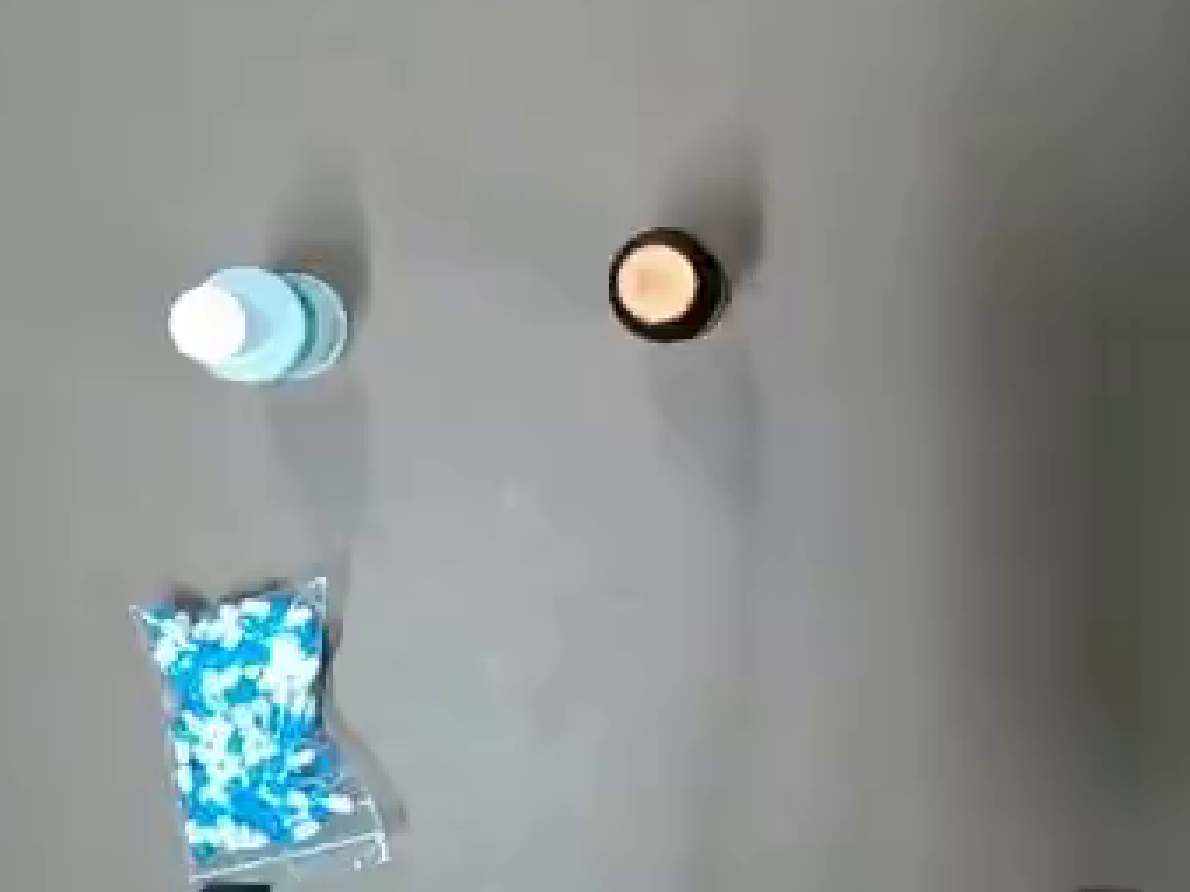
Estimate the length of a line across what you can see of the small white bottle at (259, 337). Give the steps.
Physical size ≈ 4.4 cm
Opposite edges: (259, 271), (259, 383)
Size in pixels = 383 - 271 = 112 px
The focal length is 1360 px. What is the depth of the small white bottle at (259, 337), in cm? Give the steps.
Depth = focal length * physical size / size in pixels = 1360 * 4.4 / 112 = 53.4 cm
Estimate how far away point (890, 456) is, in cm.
60.5
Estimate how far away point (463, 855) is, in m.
0.626
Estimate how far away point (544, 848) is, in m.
0.625
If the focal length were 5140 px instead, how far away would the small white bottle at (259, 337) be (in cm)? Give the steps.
Depth = focal length * physical size / size in pixels = 5140 * 4.4 / 112 = 201.9 cm
